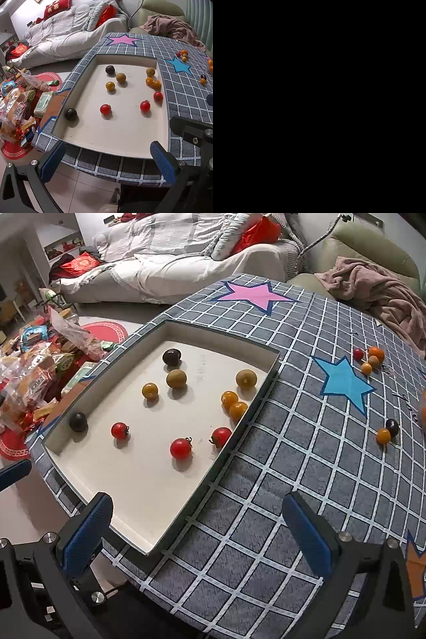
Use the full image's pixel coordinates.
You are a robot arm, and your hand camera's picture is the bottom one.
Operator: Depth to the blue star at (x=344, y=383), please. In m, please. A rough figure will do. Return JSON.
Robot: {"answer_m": 0.27}
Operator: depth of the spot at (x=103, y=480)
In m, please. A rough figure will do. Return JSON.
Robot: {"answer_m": 0.20}
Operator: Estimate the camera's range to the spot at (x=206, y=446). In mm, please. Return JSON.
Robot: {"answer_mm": 221}
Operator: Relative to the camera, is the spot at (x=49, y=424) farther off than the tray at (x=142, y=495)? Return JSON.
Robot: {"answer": true}
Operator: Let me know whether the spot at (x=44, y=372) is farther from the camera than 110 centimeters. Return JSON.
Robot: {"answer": false}
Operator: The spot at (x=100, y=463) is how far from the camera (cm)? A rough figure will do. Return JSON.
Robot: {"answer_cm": 21}
